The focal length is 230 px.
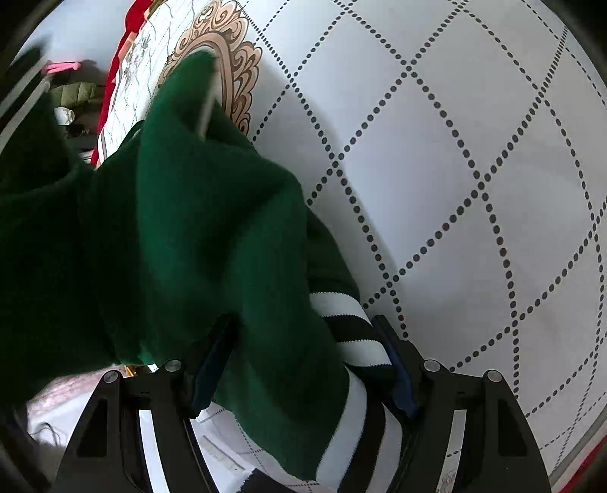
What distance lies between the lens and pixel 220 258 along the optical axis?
4.26 inches

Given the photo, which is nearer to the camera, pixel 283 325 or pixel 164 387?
pixel 164 387

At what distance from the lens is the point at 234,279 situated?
4.04 inches

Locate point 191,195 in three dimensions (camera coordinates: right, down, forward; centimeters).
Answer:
(-5.0, -2.9, 9.9)

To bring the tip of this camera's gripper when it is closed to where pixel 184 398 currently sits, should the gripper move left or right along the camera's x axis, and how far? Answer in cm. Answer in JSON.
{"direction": "left", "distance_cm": 3.8}

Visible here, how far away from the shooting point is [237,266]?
4.00 inches

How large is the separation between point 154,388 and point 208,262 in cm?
6.6

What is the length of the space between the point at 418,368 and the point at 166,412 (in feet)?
0.275

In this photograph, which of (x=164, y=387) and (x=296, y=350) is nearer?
(x=164, y=387)

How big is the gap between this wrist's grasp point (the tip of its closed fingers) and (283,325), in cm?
4.6

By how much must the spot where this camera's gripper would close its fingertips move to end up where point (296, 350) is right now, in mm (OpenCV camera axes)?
(-1, -2, -48)

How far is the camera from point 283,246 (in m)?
0.094

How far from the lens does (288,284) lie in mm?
89

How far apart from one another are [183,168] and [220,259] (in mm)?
49

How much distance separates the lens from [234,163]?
0.100 metres

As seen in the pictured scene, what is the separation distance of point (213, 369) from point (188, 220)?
68 millimetres

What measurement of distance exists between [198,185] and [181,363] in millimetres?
78

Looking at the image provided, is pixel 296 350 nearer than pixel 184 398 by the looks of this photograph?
No

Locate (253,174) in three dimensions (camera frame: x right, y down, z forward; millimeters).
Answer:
(-20, -39, 102)

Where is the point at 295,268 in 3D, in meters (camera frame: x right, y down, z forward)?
(-0.001, 0.004, 0.092)

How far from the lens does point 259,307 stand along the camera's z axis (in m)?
0.090

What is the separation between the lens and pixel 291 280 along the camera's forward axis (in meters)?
0.090

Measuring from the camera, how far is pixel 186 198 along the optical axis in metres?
0.099
